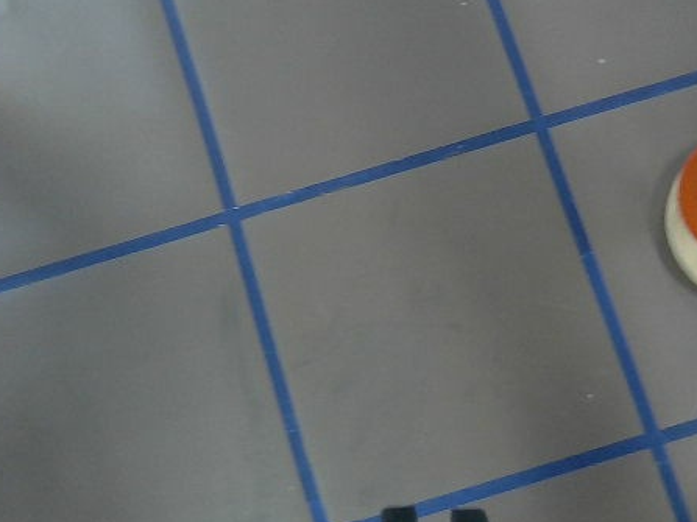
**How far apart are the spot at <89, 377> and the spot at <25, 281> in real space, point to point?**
About 0.087 metres apart.

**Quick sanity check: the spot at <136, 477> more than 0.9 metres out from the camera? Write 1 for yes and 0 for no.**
0

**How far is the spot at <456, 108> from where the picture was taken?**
Maybe 0.536 metres.

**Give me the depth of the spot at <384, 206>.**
0.528 metres or so.

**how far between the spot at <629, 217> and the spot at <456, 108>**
Somewhere around 0.149 metres.

